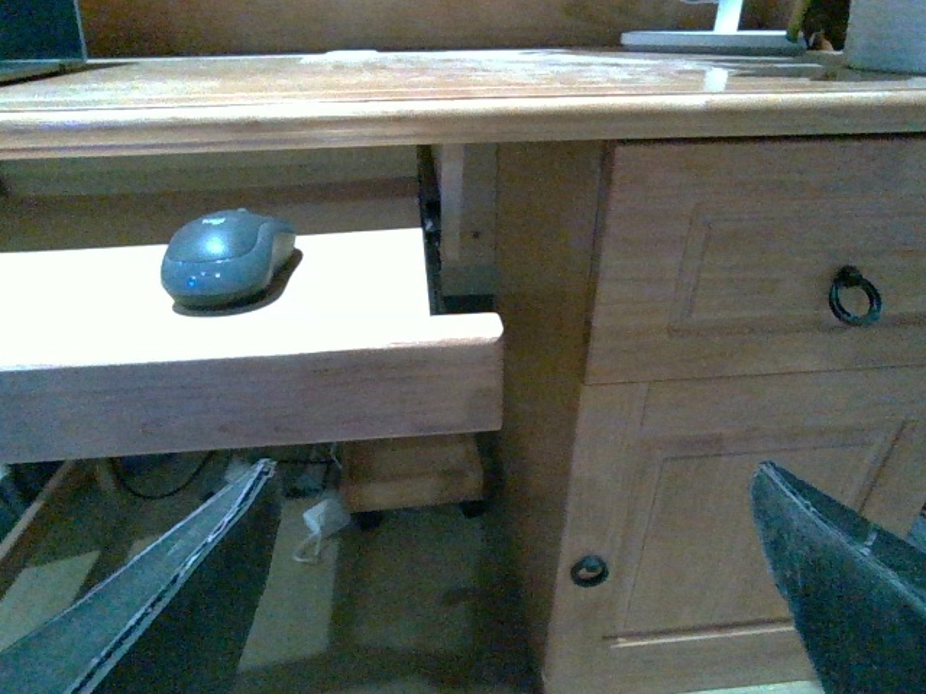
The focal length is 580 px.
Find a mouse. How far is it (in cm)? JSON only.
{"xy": [223, 259], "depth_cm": 27.0}
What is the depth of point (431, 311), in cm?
29.3
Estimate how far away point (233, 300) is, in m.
0.275
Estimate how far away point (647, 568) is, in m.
0.630
